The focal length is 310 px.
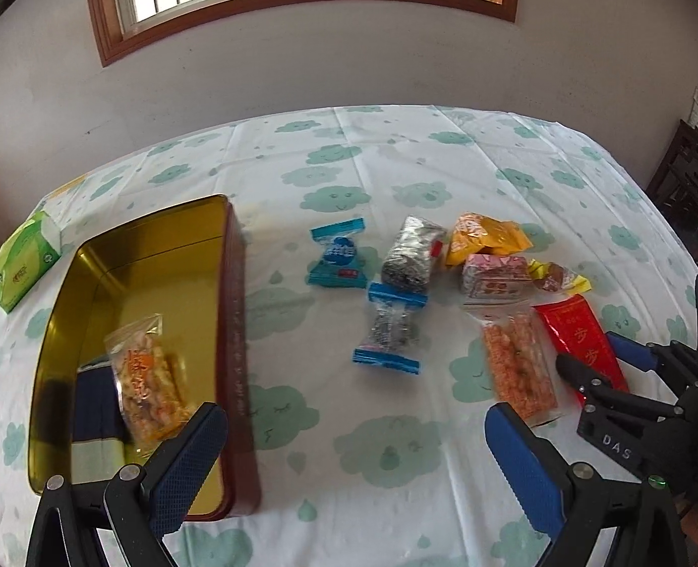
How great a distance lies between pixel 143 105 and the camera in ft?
2.82

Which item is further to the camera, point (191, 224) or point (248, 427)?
point (191, 224)

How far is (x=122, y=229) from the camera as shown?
0.757 feet

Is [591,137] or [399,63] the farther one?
[591,137]

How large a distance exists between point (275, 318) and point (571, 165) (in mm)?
496

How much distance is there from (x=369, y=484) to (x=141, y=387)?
155mm

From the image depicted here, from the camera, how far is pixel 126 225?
0.23 metres

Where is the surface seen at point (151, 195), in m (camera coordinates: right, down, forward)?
(-0.263, -0.125, 0.345)

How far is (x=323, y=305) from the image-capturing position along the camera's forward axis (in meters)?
0.23

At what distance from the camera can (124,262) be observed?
0.839 feet

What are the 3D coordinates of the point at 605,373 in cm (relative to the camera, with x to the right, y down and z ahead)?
(19.1, 6.1, 16.6)

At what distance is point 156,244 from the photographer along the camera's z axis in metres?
0.26

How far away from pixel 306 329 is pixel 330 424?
6.9 cm

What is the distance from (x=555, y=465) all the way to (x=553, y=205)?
346 mm

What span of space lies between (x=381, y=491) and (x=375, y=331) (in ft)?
0.33

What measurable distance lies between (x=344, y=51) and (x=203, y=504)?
1.20m

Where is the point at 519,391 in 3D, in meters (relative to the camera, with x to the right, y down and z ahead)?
(0.106, 0.065, 0.163)

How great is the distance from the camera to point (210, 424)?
8.7 centimetres

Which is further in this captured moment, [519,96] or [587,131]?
[587,131]

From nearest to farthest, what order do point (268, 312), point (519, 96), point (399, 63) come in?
1. point (268, 312)
2. point (399, 63)
3. point (519, 96)

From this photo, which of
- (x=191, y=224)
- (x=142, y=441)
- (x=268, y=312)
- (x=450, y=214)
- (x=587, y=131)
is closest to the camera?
(x=142, y=441)

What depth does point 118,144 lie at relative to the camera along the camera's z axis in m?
0.94

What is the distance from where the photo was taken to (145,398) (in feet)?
0.52
